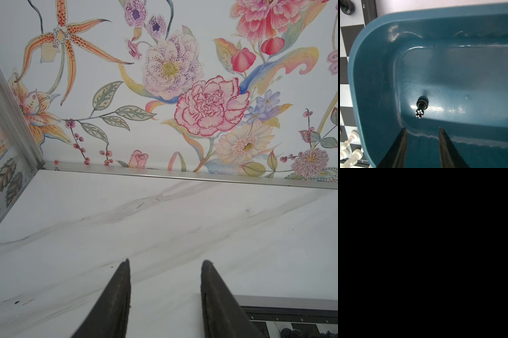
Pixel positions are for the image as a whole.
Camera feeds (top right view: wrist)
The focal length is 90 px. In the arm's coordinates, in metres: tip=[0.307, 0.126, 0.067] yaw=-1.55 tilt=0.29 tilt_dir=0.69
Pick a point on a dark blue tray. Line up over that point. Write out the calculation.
Dark blue tray: pixel (378, 73)
Spot straight below the gripper: (425, 113)
Error right in the image ≈ -0.055 m
Error up in the image ≈ 0.052 m
Image right, in the arm's axes = (cos(yaw), sin(yaw)) = (cos(-1.55), sin(-1.55)) = (0.021, -1.000)
Image up, in the arm's axes = (-sin(yaw), cos(yaw)) = (1.000, 0.021)
Move = error right × image right + error up × image up = -0.055 × (0.021, -1.000) + 0.052 × (1.000, 0.021) = (0.051, 0.056) m
Target = tip + move = (0.307, 0.126) + (0.051, 0.056) = (0.358, 0.182) m
Distance to move = √(0.051² + 0.056²) = 0.076 m
Already lined up (within 0.02 m)? 0.076 ≥ 0.02, so no
